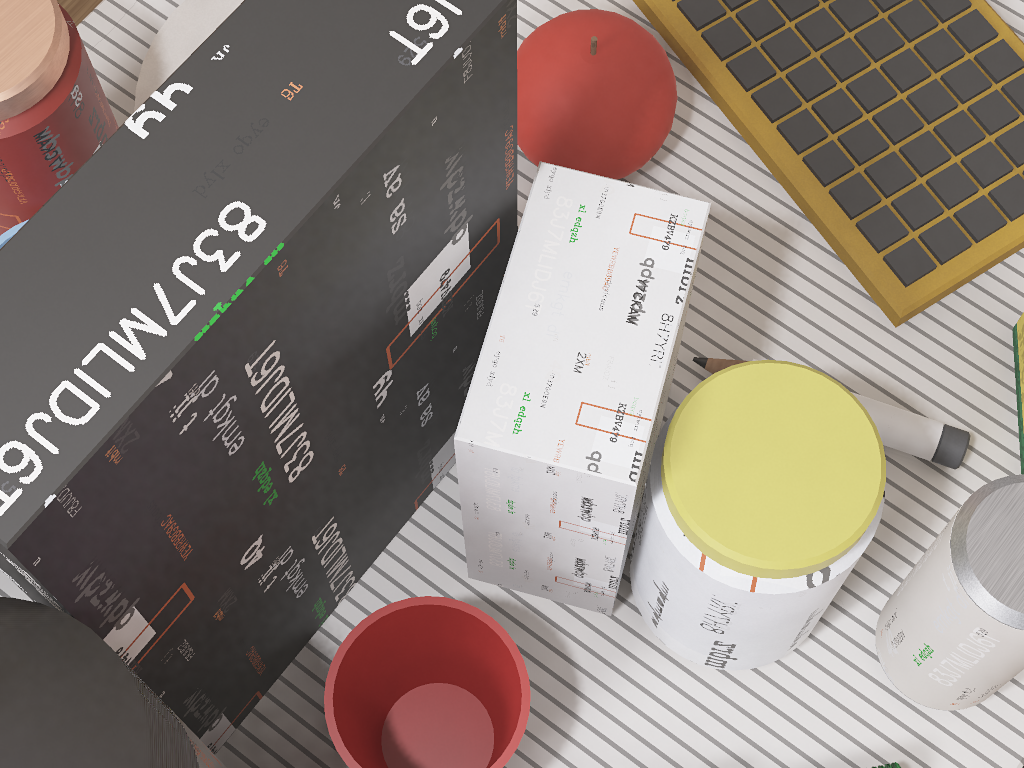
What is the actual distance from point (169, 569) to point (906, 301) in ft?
1.166

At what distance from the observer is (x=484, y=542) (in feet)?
2.053

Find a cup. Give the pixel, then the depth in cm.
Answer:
(427,689), 65.8 cm

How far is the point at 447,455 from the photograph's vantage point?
678mm

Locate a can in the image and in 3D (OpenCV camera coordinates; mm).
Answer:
(961, 606), at (147, 73, 553)

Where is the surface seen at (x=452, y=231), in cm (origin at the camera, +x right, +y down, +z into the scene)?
(-1.8, -4.7, 52.1)

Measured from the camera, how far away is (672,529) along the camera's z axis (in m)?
0.560

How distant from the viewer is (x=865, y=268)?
0.716 m

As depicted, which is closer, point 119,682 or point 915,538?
point 119,682

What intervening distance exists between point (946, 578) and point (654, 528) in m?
0.098

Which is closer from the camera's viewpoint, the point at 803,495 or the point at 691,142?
the point at 803,495

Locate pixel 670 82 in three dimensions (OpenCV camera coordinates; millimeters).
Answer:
(66, -126, 707)

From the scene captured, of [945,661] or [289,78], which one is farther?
[945,661]

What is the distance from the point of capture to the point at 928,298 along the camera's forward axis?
711 millimetres

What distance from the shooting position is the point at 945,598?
56.2cm

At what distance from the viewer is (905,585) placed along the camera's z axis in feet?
2.030

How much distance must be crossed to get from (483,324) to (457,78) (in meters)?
0.170

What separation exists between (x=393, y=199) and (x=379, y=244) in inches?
0.66

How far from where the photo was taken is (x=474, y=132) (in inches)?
19.14
